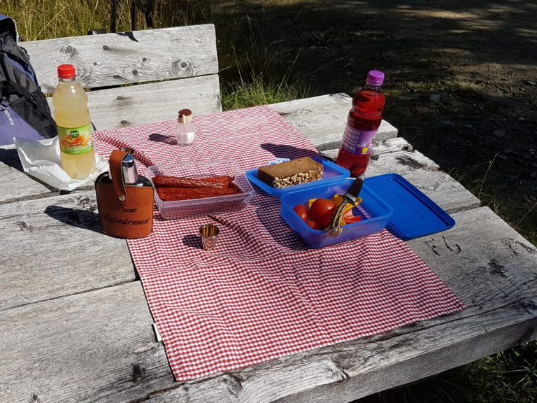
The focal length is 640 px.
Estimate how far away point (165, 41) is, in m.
1.76
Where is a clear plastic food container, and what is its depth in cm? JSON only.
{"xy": [205, 202], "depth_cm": 110.3}
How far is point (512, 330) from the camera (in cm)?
94.9
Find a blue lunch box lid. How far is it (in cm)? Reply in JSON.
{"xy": [326, 178], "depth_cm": 120.0}
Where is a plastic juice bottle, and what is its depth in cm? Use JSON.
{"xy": [74, 124], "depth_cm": 113.2}
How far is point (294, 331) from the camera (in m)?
0.91
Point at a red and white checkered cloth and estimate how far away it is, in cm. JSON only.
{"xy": [263, 261], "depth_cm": 102.7}
